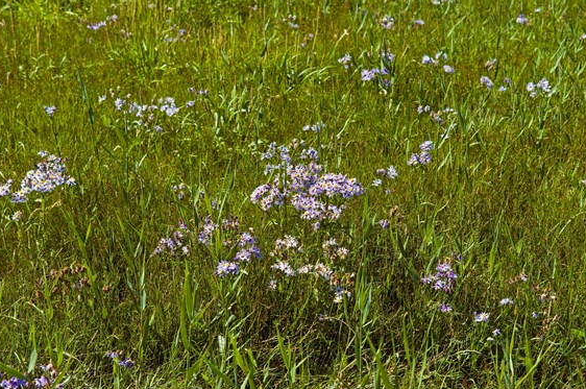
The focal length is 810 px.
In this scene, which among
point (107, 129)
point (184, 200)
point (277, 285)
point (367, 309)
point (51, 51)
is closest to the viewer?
point (367, 309)

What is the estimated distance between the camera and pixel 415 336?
2648mm

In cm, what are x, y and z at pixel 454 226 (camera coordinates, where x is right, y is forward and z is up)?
(60, 298, -12)

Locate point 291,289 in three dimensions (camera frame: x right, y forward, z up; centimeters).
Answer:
(-1, 267, -31)

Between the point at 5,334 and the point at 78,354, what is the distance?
9.1 inches

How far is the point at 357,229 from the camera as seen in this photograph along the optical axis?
9.60 feet

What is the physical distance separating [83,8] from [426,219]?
11.1 feet

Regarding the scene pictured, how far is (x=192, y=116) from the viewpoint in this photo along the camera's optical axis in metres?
3.92

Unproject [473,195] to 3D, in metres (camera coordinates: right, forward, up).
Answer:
(0.71, 3.18, 0.00)

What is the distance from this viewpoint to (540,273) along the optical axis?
2.83 m

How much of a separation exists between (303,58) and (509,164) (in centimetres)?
152

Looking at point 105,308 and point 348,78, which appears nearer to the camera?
point 105,308

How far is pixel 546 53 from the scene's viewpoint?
4536 mm

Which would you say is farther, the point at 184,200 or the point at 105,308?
the point at 184,200

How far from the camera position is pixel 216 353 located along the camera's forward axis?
249 cm

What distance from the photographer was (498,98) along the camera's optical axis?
4.05m

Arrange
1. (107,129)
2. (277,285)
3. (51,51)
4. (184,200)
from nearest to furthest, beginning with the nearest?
(277,285) → (184,200) → (107,129) → (51,51)

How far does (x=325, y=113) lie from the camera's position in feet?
13.1

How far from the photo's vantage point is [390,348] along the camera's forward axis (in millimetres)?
2639

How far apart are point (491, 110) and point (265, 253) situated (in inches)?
67.2

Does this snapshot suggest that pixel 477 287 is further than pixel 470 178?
No

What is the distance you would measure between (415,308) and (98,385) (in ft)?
3.43

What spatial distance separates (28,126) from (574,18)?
3.47 metres
